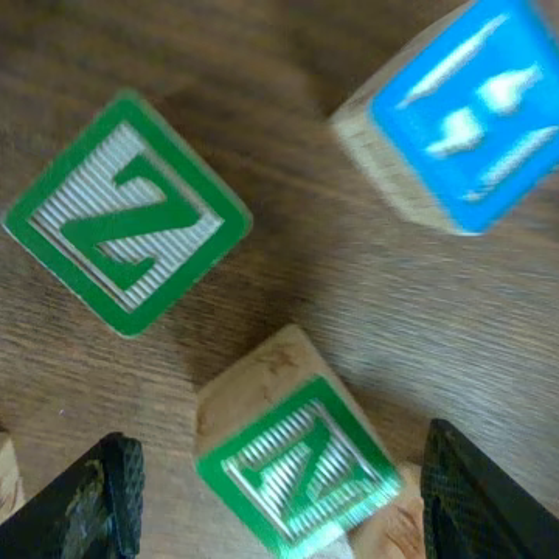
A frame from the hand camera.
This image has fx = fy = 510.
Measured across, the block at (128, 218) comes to 3 cm.
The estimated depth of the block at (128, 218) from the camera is 8 cm.
